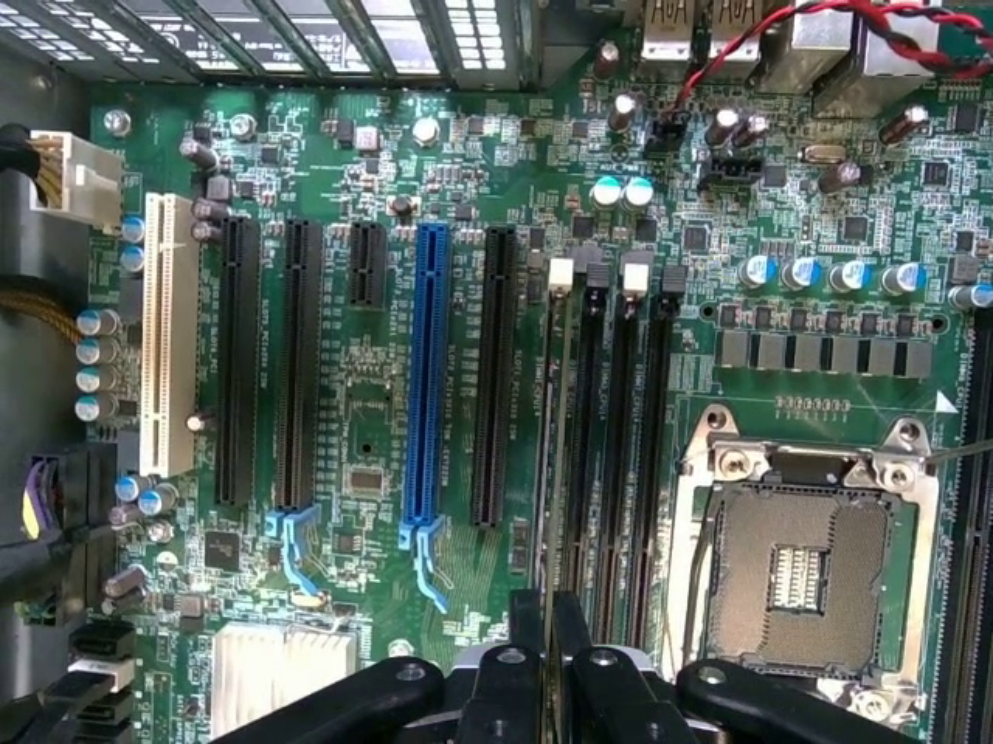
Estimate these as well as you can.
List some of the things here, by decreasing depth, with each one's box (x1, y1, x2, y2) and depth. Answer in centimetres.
1. silver heatsink: [211, 623, 357, 738], 19.2 cm
2. white power connector: [29, 130, 124, 234], 17.9 cm
3. green motherboard: [92, 60, 993, 744], 17.8 cm

